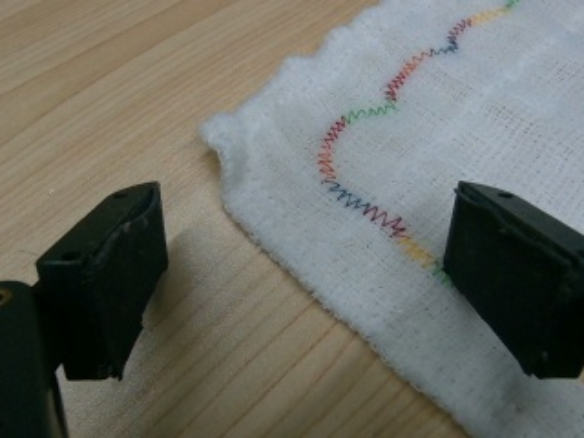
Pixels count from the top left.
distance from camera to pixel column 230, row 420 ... 3.4 inches
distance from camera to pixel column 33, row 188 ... 4.3 inches
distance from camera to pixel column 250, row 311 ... 3.9 inches
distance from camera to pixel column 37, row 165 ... 4.4 inches
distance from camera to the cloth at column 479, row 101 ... 5.2 inches
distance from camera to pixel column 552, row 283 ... 2.6 inches
